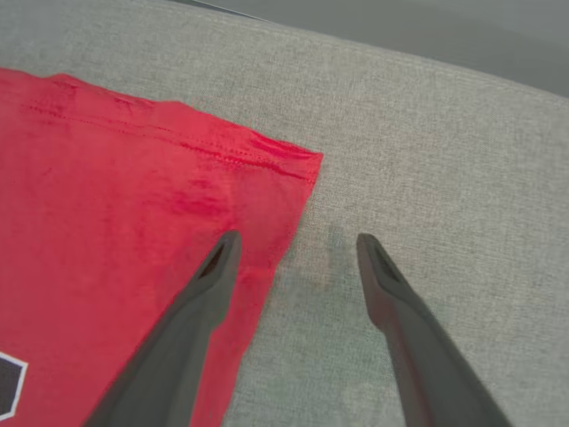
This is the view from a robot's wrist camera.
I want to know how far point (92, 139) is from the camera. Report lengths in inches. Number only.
6.6
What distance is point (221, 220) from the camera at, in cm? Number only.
16.3
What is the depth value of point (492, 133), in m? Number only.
0.180
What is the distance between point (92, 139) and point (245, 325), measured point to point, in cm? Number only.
13.8
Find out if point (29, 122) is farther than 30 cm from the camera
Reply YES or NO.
NO
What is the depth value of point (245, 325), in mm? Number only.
160
